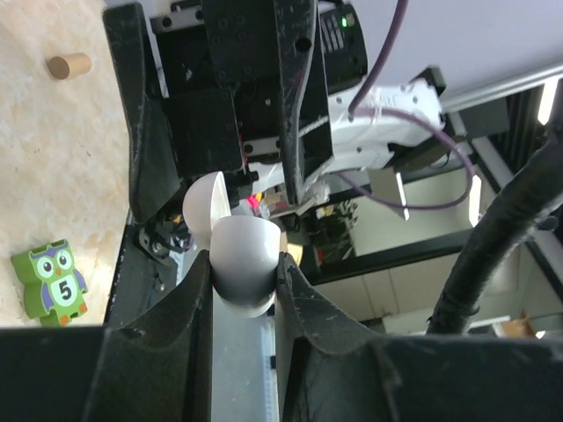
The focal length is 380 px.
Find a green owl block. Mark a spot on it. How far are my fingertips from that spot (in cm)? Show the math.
Where the fingertips would meet: at (247, 260), depth ≈ 14.9 cm
Green owl block: at (50, 277), depth ≈ 31.8 cm
Ahead = object depth − fingertip depth = 31.8 − 14.9 = 16.9 cm
Right of the fingertips ≈ -16.5 cm
Down from the fingertips ≈ 3.7 cm
Straight-line distance = √(ahead² + right² + down²) = √(16.9² + (-16.5)² + 3.7²) = 23.9 cm
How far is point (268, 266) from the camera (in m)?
0.125
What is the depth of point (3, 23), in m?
0.371
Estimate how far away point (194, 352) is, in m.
0.077
